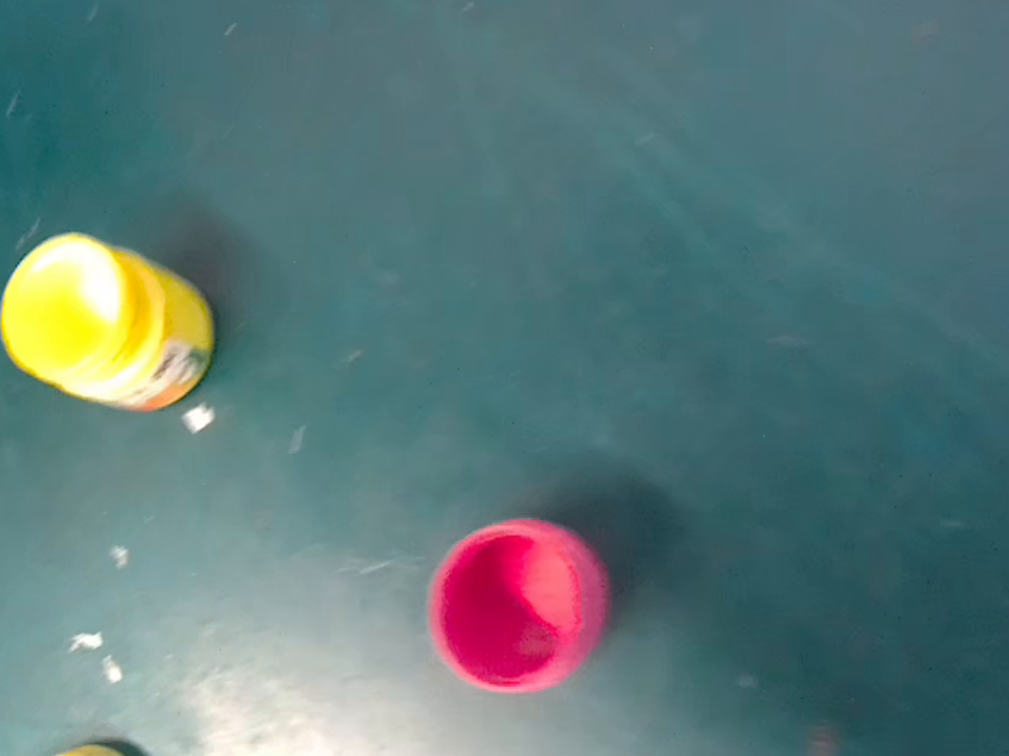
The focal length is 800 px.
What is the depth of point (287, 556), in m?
0.198
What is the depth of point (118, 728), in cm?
20.0
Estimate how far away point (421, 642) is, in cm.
19.0
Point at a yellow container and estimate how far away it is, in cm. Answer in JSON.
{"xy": [110, 329], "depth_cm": 18.1}
